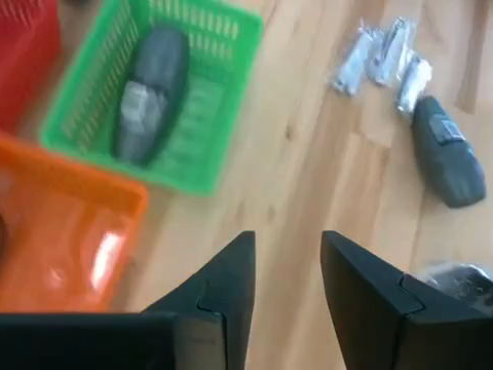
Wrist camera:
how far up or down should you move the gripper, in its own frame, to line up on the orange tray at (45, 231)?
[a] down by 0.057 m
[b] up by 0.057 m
a

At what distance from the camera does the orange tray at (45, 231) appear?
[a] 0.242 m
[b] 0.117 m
a

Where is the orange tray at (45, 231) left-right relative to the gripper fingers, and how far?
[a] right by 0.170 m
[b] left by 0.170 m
b

